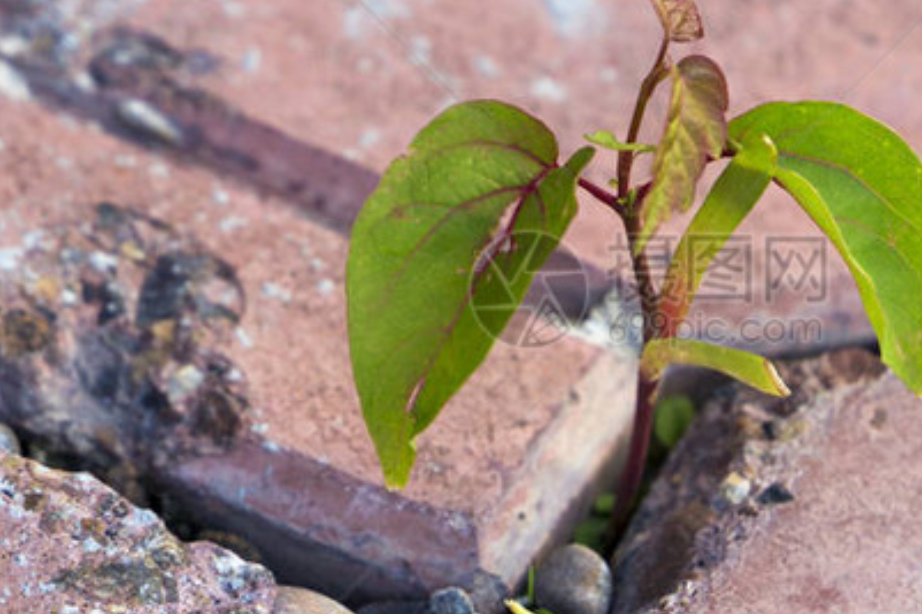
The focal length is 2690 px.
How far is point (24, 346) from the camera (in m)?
0.312
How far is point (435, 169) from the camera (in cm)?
26.8
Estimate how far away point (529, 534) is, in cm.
31.4
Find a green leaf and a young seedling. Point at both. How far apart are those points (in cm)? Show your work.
Green leaf: pixel (449, 261), depth ~ 27.2 cm
Young seedling: pixel (527, 205), depth ~ 27.4 cm
Offset across the image ~ 1.0 cm
Depth offset = 27.4 - 27.2 = 0.2 cm
Total distance = sqrt(offset across the image**2 + depth offset**2) = sqrt(1.0**2 + 0.2**2) = 1.0 cm
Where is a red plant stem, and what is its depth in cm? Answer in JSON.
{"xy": [642, 375], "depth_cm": 29.6}
